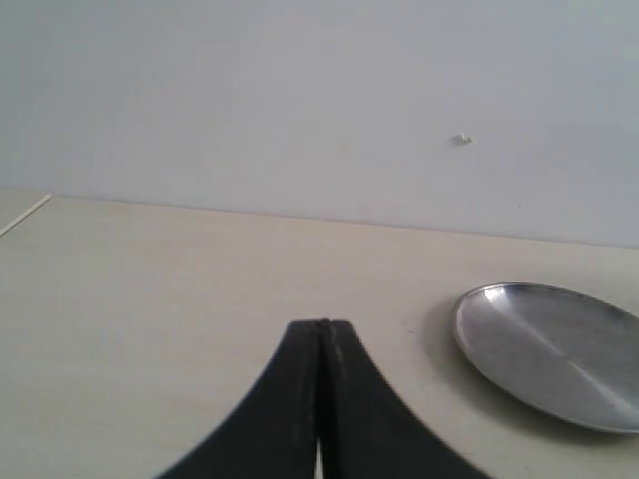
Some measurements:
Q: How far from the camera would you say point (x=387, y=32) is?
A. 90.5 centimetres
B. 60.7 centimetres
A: B. 60.7 centimetres
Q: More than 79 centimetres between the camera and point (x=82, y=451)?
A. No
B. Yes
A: A. No
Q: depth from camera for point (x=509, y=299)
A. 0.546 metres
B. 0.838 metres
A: A. 0.546 metres
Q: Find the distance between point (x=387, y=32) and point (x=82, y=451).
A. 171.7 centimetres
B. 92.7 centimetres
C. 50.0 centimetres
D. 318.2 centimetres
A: C. 50.0 centimetres
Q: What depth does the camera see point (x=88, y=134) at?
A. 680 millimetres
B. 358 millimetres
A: A. 680 millimetres
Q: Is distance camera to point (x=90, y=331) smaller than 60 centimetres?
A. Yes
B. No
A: A. Yes
